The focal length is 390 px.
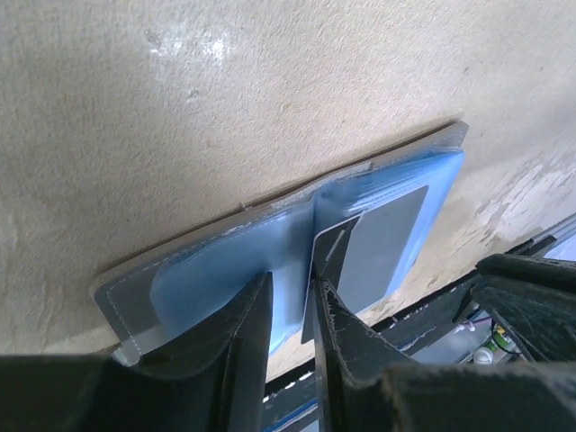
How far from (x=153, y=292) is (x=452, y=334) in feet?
1.636

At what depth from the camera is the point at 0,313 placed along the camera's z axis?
4.03 inches

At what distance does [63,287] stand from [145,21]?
73 mm

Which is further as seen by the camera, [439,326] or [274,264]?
[439,326]

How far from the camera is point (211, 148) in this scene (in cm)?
10.6

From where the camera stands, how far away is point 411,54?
12.5 centimetres

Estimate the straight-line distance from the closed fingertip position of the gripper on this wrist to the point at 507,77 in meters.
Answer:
0.135

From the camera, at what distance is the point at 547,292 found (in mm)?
149

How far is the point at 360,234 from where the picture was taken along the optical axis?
148 mm

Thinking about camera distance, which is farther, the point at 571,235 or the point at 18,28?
the point at 571,235

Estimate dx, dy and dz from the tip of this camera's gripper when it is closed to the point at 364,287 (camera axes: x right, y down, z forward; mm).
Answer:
(35, 9, 35)

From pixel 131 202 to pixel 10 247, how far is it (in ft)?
0.091

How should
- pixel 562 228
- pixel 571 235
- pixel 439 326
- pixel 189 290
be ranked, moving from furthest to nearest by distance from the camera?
1. pixel 571 235
2. pixel 562 228
3. pixel 439 326
4. pixel 189 290

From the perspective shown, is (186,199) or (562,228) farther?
(562,228)

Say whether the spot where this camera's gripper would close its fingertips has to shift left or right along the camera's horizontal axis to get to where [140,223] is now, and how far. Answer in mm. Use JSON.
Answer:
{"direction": "left", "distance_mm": 42}

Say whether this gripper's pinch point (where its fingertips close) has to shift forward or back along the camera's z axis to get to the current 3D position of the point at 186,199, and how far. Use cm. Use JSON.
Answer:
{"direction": "back", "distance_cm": 3.6}

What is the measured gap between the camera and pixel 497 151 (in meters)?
0.220

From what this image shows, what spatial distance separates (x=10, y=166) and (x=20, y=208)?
0.43 inches

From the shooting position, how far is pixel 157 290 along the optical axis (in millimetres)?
119

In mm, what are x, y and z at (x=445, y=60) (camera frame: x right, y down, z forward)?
(58, -57, 137)

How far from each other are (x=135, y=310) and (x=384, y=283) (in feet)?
0.398

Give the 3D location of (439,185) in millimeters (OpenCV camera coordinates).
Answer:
(65, -13, 162)

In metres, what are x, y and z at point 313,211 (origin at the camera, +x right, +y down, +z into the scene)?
(0.010, -0.001, 0.141)

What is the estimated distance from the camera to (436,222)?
0.237m

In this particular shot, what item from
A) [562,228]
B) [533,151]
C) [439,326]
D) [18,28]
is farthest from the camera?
[562,228]

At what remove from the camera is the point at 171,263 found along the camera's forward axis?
0.118m

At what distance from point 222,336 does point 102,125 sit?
53mm
